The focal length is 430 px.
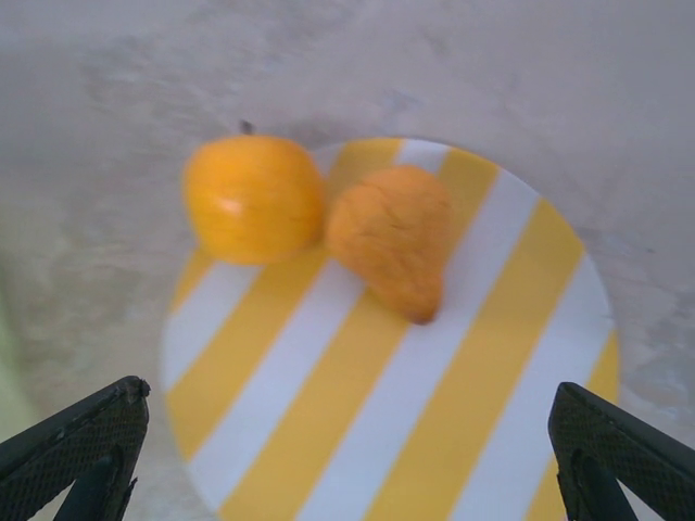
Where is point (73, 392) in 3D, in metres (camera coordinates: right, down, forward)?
(-0.172, 0.085, 0.269)

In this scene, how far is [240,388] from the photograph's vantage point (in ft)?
0.809

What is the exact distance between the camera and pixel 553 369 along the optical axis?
225 millimetres

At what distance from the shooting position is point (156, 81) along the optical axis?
357 millimetres

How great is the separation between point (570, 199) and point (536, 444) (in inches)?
5.79

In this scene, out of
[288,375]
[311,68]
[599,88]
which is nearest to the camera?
[288,375]

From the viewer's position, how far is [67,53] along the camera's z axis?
387mm

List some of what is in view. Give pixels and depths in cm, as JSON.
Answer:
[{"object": "round orange", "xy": [252, 195], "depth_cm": 21.1}, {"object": "lumpy pear-shaped fruit", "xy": [396, 244], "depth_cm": 21.0}, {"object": "striped plate", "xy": [434, 413], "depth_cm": 22.7}]

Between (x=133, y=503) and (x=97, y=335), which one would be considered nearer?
(x=133, y=503)

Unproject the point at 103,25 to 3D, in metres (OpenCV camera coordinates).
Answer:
(-0.224, -0.216, 0.394)

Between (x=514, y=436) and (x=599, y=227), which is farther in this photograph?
(x=599, y=227)

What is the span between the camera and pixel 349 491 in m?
0.219

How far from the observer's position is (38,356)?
0.922 feet

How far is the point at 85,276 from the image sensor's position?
0.299 meters

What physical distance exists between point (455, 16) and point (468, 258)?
20.5cm

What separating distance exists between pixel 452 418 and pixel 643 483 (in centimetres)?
16.2

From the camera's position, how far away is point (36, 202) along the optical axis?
330mm

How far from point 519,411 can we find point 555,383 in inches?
0.95
